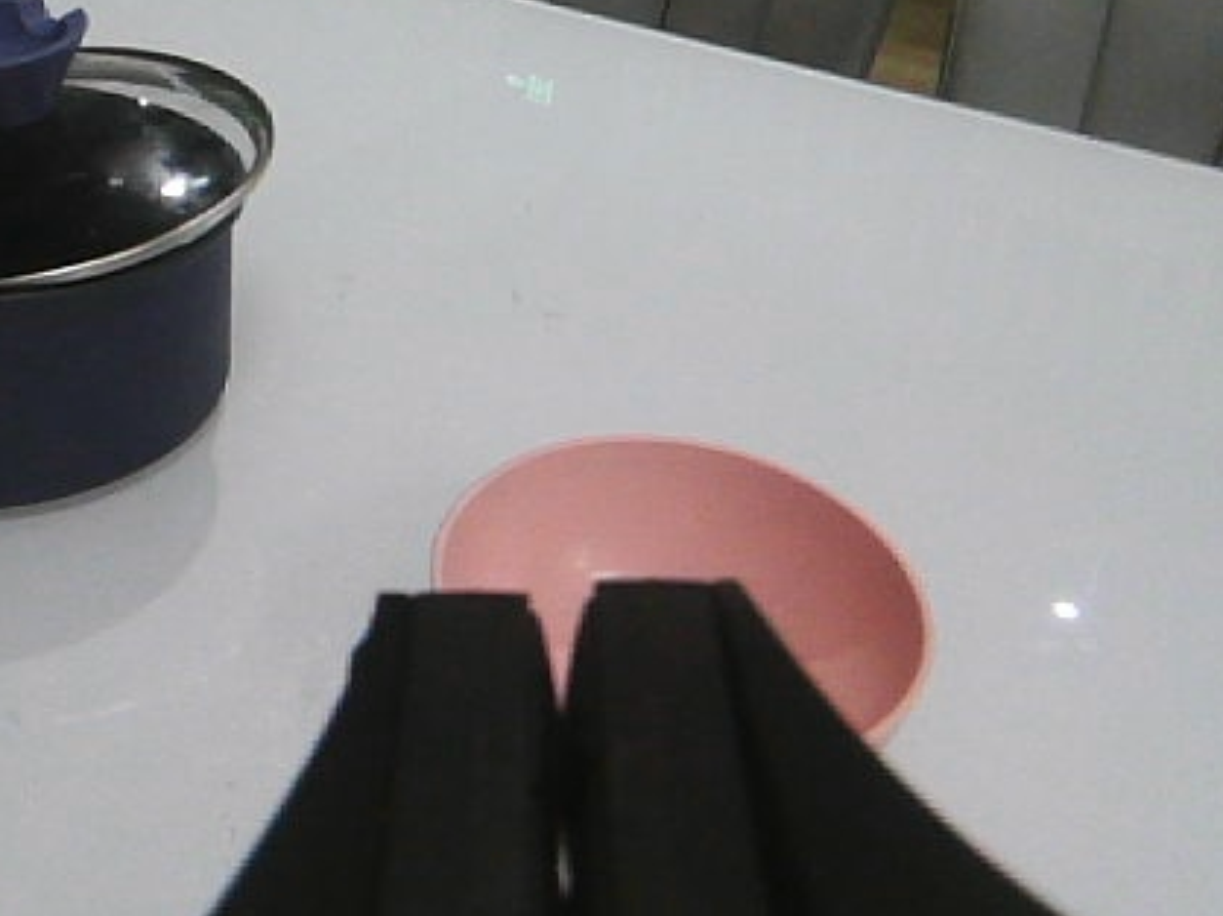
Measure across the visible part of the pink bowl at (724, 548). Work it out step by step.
True size ≈ 13.6 cm
Edges: (438, 537), (930, 615)
Apparent size = √((930 - 438)² + (615 - 537)²) = 498 px
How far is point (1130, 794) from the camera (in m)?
0.420
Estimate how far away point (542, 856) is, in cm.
8.2
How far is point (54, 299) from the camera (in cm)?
43.8
